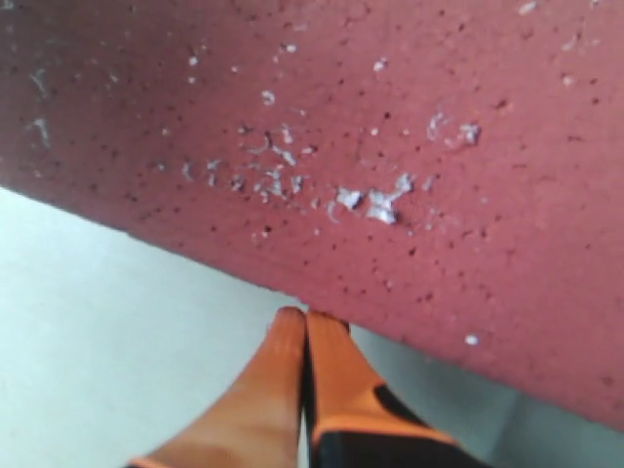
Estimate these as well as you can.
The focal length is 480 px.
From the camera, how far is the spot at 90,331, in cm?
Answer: 18.4 centimeters
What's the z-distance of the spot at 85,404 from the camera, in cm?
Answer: 18.4 centimeters
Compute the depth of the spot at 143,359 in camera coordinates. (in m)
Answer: 0.178 meters
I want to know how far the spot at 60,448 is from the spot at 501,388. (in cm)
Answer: 16.3 centimeters
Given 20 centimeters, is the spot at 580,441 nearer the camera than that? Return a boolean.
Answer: True
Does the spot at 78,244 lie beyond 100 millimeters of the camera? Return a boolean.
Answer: True
